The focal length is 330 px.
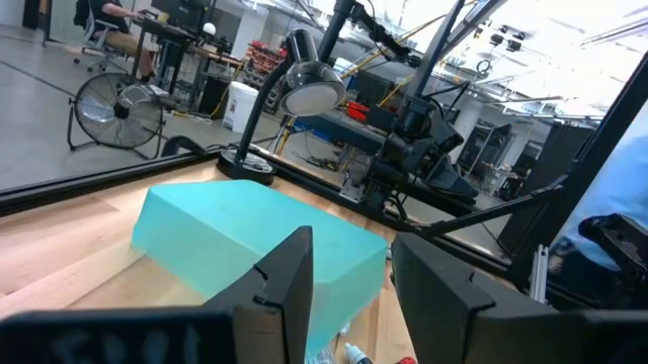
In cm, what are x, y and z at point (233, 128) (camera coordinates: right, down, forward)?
(-114.4, -69.1, 401.8)

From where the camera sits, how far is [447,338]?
0.07 m

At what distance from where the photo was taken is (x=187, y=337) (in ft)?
0.12

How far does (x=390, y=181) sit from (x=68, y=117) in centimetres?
299.7

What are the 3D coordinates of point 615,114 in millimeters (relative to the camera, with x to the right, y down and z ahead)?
(554, -136, 623)

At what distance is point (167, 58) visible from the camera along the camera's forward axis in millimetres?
3279

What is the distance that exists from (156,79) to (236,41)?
4.908 feet

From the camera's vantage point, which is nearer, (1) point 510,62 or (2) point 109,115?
(2) point 109,115

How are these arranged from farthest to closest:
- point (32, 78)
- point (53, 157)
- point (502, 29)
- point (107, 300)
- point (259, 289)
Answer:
point (502, 29) → point (32, 78) → point (53, 157) → point (107, 300) → point (259, 289)

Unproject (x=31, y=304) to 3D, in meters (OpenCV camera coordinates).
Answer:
(-0.233, 0.095, 0.257)

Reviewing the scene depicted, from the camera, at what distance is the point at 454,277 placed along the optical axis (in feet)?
0.24

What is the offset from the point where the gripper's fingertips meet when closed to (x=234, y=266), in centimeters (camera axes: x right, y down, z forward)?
(-9.8, 5.8, 20.1)

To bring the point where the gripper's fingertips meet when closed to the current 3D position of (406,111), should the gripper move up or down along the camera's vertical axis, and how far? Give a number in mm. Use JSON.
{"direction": "up", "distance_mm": 165}

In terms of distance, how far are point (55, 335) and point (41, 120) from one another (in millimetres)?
3251

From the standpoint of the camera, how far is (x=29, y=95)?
275.0 cm

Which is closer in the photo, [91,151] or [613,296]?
[613,296]

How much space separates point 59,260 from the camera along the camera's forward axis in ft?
1.00

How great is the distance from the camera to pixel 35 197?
361mm

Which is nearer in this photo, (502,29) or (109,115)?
(109,115)

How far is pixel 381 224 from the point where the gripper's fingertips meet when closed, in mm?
648

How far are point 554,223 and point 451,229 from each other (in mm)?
224

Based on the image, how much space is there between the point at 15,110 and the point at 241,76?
236.7 centimetres

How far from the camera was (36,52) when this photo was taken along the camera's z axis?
12.418ft

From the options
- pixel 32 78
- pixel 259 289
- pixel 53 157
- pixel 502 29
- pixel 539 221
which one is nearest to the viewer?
pixel 259 289

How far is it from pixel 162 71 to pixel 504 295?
386.8 centimetres

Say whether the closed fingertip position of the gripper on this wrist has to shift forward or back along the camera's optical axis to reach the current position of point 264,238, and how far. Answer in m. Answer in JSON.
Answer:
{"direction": "forward", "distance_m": 0.225}

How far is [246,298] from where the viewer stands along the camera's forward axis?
0.200 feet
